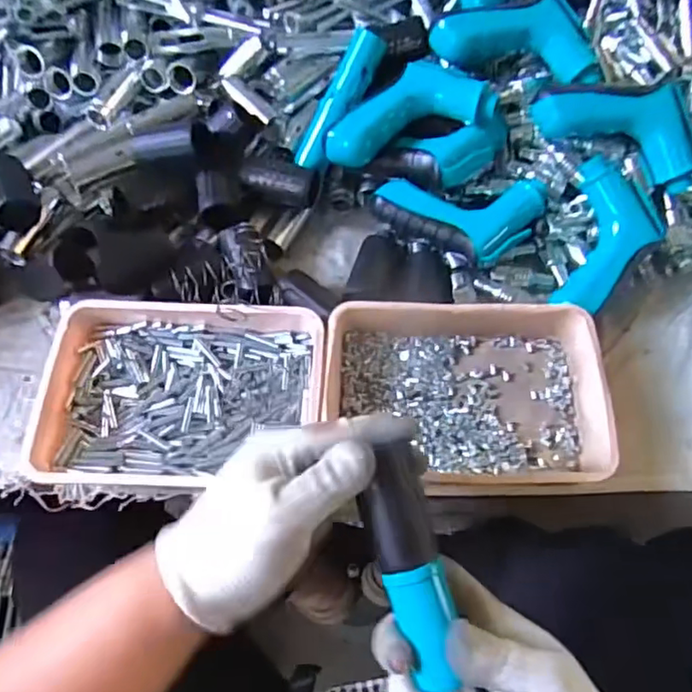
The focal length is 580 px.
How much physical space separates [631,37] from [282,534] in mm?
514

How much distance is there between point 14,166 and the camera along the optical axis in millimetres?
494

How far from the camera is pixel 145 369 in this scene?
45.1 centimetres

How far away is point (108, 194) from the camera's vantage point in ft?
1.615

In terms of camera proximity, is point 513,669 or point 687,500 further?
point 687,500

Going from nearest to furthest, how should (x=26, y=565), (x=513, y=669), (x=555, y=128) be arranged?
(x=513, y=669) → (x=555, y=128) → (x=26, y=565)

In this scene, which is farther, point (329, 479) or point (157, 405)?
point (157, 405)

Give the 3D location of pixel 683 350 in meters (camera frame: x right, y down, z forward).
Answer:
(0.278, 0.004, 0.470)

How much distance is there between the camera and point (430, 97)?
468 millimetres

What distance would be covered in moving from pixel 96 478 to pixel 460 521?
0.904 feet

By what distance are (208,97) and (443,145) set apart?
0.226 meters

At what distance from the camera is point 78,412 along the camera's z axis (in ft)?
1.417

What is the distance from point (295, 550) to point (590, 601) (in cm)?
40.6

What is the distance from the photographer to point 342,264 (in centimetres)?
51.9

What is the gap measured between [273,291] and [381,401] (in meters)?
0.123

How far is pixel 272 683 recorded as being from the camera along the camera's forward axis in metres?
0.481

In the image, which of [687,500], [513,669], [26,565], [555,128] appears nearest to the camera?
[513,669]

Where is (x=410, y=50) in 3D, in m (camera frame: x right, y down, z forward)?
(0.055, -0.252, 0.498)

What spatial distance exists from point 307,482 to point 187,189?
0.337 m

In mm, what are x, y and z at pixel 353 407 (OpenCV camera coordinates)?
(6, 47, 439)

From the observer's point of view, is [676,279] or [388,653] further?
[676,279]

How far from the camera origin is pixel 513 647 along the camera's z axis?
0.879ft

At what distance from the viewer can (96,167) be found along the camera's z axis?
0.486 m
